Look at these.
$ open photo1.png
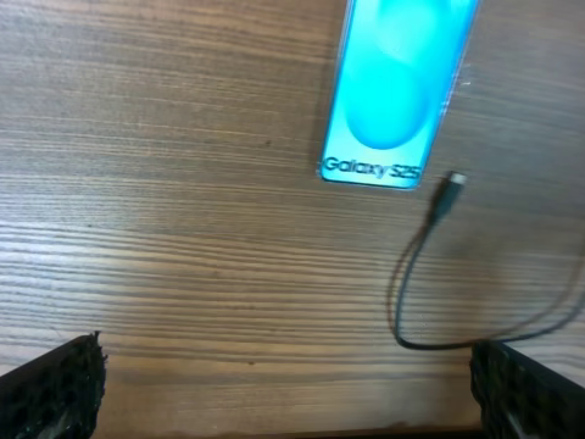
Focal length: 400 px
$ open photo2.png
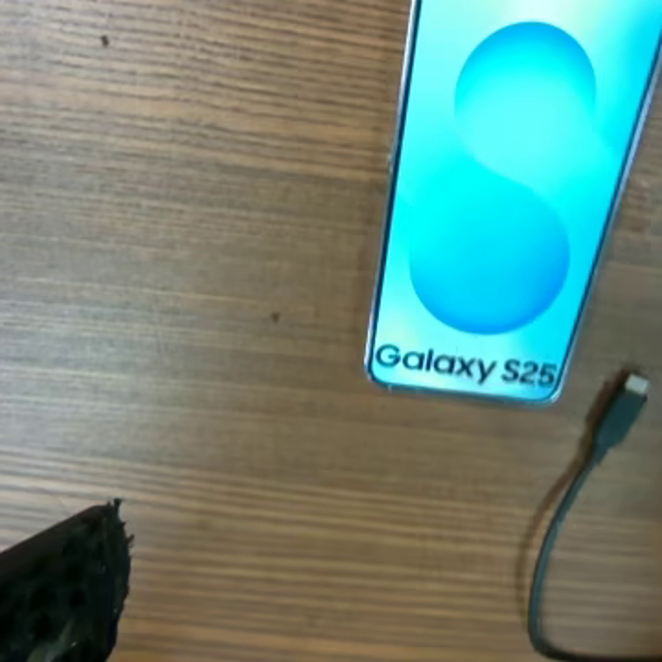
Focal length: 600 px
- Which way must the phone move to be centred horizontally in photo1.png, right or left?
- left
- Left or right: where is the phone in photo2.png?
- right
